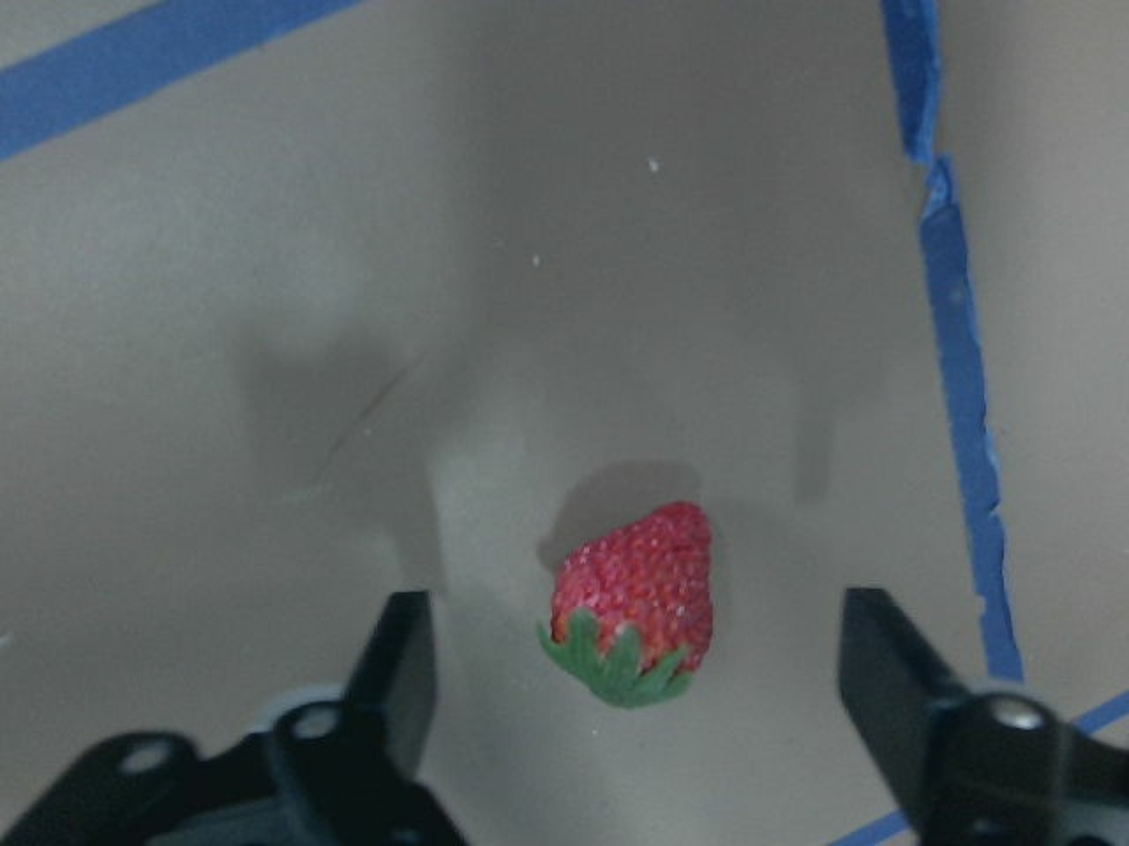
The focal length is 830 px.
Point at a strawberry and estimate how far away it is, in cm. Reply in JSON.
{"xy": [632, 612], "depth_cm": 16.1}
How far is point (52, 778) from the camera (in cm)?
15.8
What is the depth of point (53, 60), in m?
0.114
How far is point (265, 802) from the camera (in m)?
0.092
